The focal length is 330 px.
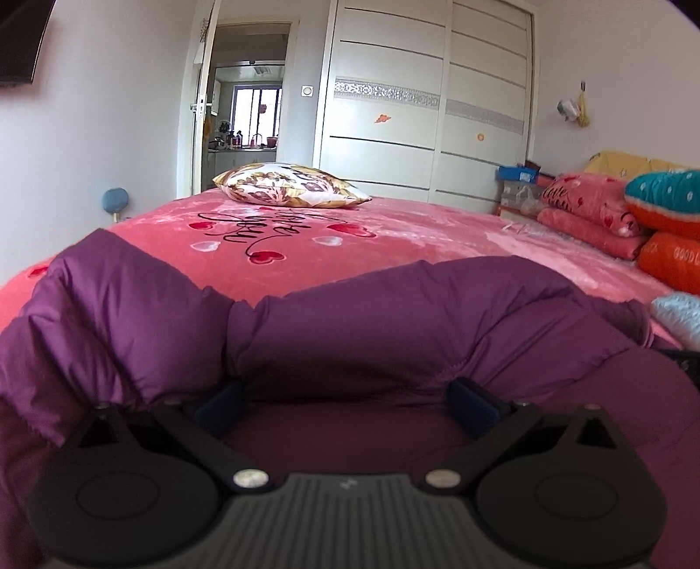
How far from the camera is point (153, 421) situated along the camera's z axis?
3.08 inches

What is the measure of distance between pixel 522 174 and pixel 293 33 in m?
2.016

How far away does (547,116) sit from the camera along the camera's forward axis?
5.605 feet

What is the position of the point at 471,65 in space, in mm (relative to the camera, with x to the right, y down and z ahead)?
(892, -1693, 1708)

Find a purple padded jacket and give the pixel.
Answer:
(350, 324)

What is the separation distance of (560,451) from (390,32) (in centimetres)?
245.1

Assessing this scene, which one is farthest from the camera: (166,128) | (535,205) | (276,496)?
(166,128)

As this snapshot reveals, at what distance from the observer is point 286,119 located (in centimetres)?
216.7

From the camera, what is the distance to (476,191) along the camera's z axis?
2.103 m

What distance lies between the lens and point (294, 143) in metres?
2.202

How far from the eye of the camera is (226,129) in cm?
310.1

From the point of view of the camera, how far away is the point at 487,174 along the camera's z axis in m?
2.049

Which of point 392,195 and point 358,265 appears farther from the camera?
point 392,195

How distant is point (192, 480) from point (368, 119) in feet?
7.347

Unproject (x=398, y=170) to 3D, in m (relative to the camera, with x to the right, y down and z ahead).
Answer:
(0.356, -0.908, 2.044)

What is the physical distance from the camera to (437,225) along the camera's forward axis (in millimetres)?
721

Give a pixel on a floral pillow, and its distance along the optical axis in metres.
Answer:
[288, 190], 0.744 metres

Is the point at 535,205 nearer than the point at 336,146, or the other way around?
the point at 535,205

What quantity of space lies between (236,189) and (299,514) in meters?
0.798
